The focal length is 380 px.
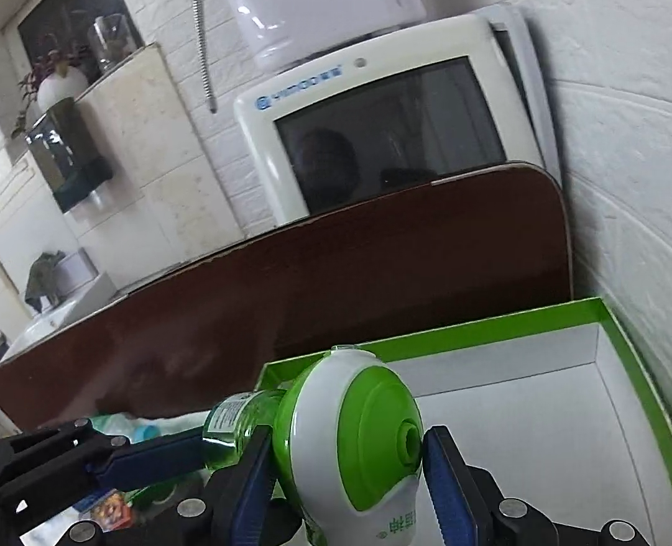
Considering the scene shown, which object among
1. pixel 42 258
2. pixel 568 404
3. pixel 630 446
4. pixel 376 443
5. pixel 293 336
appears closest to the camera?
pixel 376 443

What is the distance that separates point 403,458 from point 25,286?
1318 mm

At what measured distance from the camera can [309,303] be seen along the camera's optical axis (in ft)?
0.937

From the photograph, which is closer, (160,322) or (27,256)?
(160,322)

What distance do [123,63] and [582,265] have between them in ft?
2.918

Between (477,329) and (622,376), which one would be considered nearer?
(622,376)

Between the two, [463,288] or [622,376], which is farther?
[463,288]

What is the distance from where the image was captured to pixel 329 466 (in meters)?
0.093

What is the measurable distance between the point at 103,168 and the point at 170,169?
0.542 ft

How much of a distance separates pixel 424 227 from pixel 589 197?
0.129 meters

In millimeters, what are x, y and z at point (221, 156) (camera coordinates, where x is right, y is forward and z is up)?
(-239, 760, 250)

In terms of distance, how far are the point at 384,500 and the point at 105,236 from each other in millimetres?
984

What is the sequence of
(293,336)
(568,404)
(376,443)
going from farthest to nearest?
(293,336)
(568,404)
(376,443)

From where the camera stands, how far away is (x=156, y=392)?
357 millimetres

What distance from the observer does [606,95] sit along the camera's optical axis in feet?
0.534

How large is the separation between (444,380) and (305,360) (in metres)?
0.110

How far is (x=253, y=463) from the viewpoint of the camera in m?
0.093

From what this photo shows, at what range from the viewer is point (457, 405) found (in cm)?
27.5

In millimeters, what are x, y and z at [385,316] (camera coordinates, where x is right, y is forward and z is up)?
(37, 283, -32)

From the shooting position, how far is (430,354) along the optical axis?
0.273m

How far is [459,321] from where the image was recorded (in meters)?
0.278

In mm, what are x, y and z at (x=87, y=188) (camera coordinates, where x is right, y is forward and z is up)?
(-547, 713, 210)

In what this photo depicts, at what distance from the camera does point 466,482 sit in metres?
0.081
